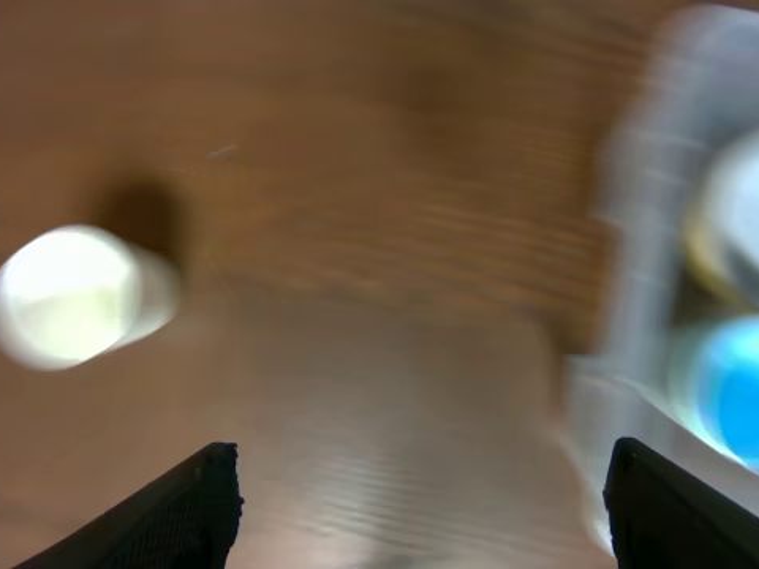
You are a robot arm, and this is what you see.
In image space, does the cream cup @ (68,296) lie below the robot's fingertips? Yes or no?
no

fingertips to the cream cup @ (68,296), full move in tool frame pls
left by 20.8 centimeters, down by 7.0 centimeters, forward by 20.4 centimeters

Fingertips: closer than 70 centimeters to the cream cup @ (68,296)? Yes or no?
yes

